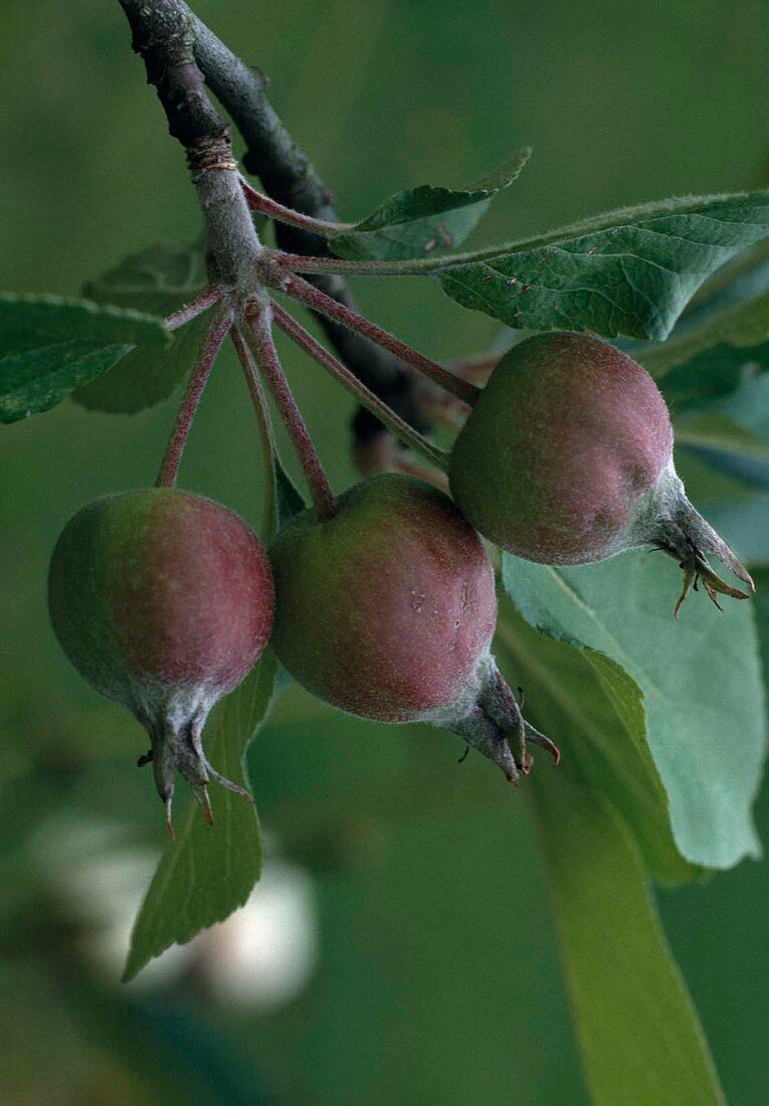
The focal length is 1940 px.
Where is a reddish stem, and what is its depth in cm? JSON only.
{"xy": [287, 409], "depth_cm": 18.6}
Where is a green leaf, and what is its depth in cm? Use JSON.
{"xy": [206, 849], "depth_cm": 21.0}
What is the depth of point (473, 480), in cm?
17.7
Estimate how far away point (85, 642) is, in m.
0.171
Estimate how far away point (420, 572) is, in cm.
17.5
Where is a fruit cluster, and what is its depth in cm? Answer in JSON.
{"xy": [381, 565], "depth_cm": 17.5}
